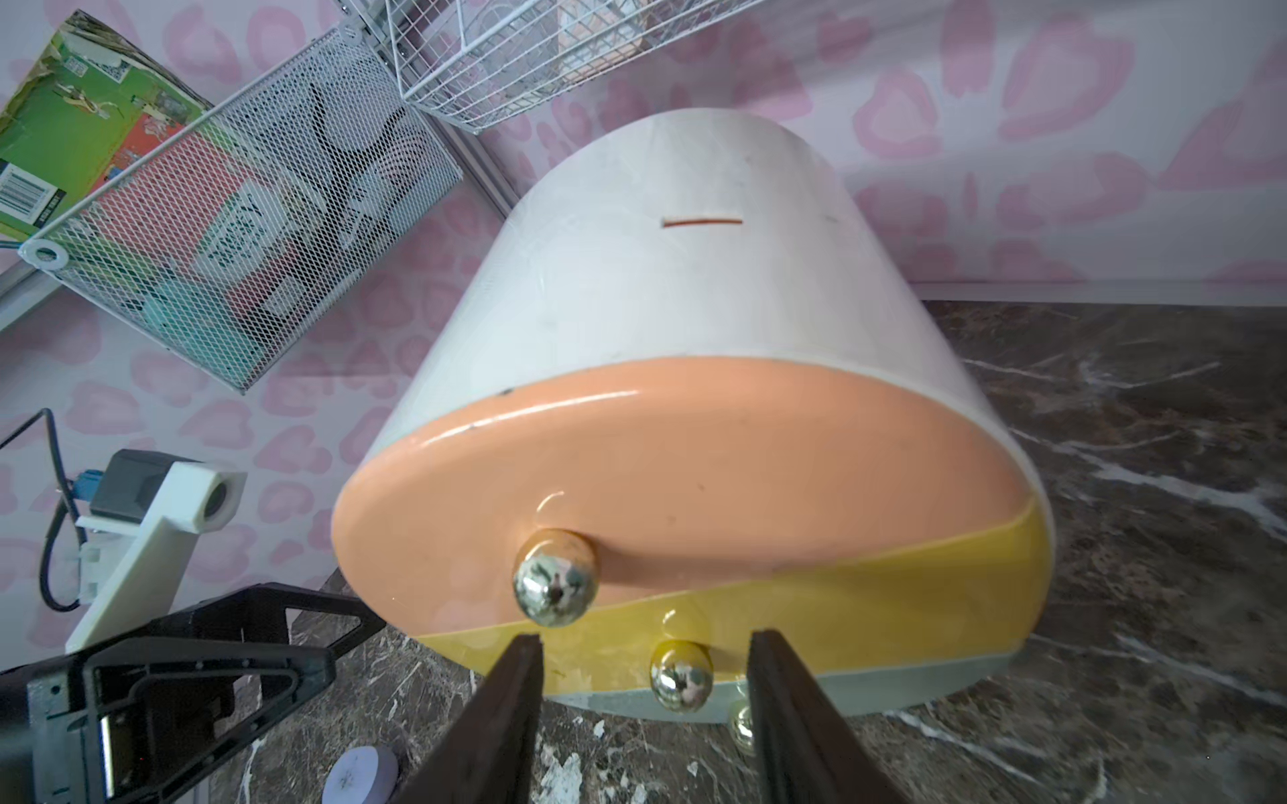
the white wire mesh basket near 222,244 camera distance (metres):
0.46
